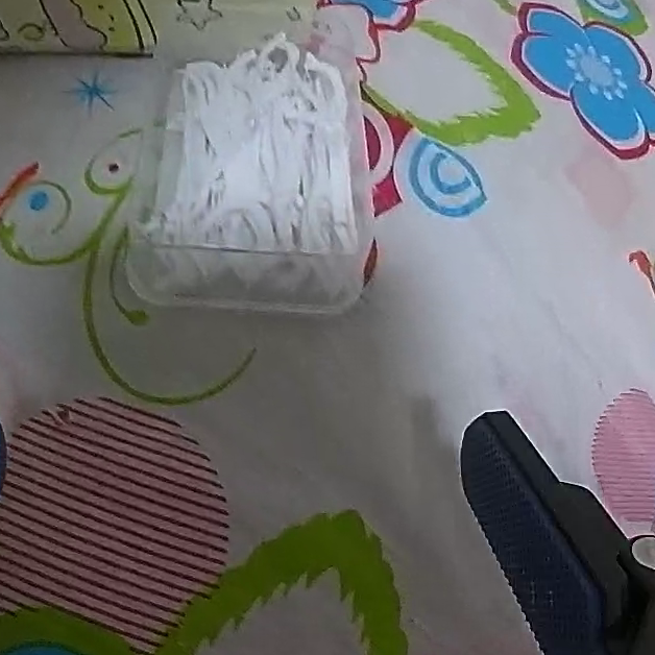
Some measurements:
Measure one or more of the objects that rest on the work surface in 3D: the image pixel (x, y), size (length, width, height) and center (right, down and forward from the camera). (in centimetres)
1. clear plastic container: [163, 272]; [7.2, 5.9, 1.5]; [-2.1, -3.7, 16.5] cm
2. white cotton swab container: [171, 261]; [7.1, 6.1, 1.5]; [-2.0, -3.6, 16.4] cm

